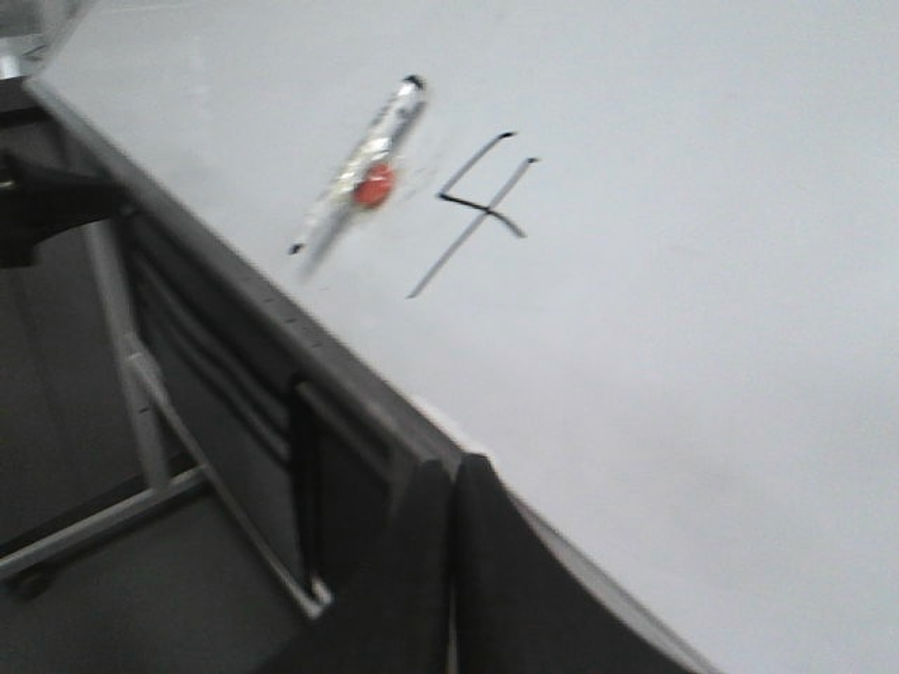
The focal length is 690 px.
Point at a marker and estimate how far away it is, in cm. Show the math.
Location: (367, 164)
Opposite edges: (347, 159), (389, 189)
Span in the image = sqrt((389 - 347)**2 + (189 - 159)**2) = 52 px
True span ~ 3.0 cm
Depth = focal length * true span / span in the image = 690 * 3.0 / 52 = 39.8 cm
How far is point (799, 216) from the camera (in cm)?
28.4
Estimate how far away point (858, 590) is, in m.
0.23
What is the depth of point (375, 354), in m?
0.38
